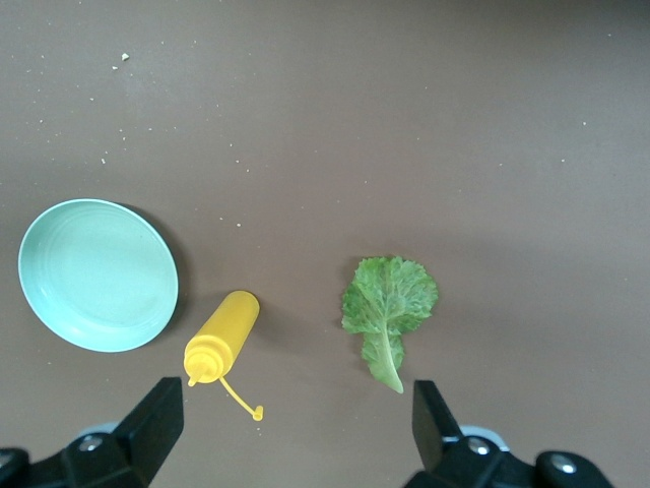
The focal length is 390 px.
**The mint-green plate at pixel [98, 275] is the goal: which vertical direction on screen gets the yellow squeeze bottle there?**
up

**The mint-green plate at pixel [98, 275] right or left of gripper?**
left

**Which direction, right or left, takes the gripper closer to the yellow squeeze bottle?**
left

